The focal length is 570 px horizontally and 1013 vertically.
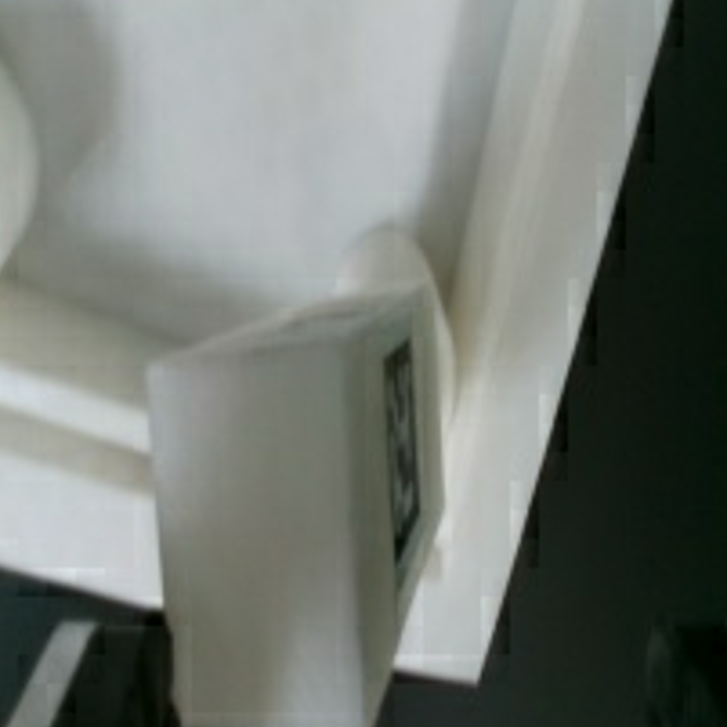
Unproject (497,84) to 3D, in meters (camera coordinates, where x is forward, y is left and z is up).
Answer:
(0.159, -0.037, 0.044)

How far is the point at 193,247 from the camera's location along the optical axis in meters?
0.164

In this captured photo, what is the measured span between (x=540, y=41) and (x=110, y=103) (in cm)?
11.0

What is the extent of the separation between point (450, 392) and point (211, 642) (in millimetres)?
81

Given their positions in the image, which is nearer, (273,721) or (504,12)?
(273,721)

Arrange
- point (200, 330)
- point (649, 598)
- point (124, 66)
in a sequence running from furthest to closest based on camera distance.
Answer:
point (649, 598) > point (200, 330) > point (124, 66)

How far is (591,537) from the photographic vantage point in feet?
0.681

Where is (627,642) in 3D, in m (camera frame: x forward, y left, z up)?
(0.223, -0.103, -0.061)

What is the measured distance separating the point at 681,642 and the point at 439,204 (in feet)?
0.336

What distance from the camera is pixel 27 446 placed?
0.147 metres

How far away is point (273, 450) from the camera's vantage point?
8.7 centimetres

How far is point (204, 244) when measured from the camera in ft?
0.536

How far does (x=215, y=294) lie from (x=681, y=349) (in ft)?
0.496

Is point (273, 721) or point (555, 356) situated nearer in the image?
point (273, 721)

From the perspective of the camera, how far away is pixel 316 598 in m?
0.088

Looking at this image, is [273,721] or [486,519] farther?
[486,519]

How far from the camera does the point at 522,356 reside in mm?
154

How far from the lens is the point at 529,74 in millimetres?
141

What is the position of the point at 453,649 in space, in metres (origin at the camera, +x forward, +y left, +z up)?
(0.177, -0.028, -0.050)

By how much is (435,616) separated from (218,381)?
0.347 ft

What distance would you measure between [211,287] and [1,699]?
0.380 feet

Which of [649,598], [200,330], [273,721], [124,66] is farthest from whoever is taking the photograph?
[649,598]

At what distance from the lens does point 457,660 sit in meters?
0.179
